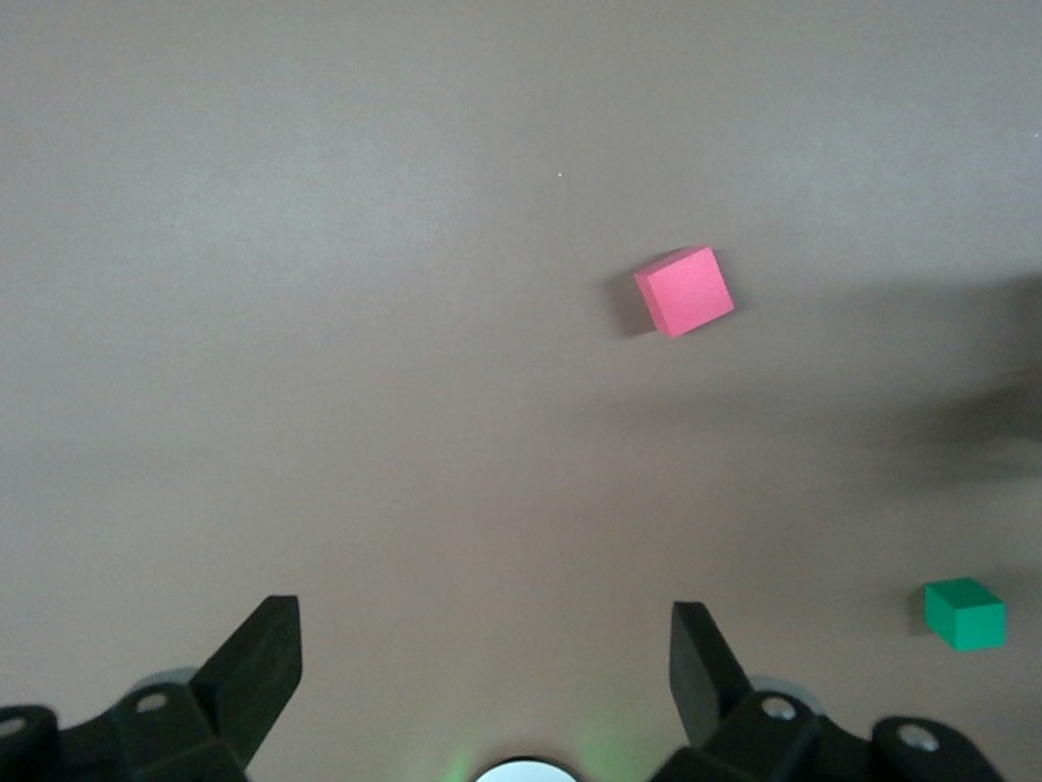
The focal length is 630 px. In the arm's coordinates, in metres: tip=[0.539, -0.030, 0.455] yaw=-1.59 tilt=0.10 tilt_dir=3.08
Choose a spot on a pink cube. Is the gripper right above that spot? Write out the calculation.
Pink cube: at (681, 285)
Spot straight below the gripper: (517, 372)
Offset right in the picture ≈ 0.142 m
Offset up in the picture ≈ 0.081 m
Picture right, in the arm's axes = (cos(yaw), sin(yaw)) = (cos(-1.59), sin(-1.59)) = (-0.019, -1.000)
Picture up, in the arm's axes = (-sin(yaw), cos(yaw)) = (1.000, -0.019)
Move = offset right × picture right + offset up × picture up = 0.142 × (-0.019, -1.000) + 0.081 × (1.000, -0.019) = (0.078, -0.144) m
New position = tip + move = (0.539, -0.030) + (0.078, -0.144) = (0.617, -0.174) m
Distance to move = √(0.078² + (-0.144)²) = 0.164 m
Lined up (within 0.02 m)? 0.164 ≥ 0.02, so no
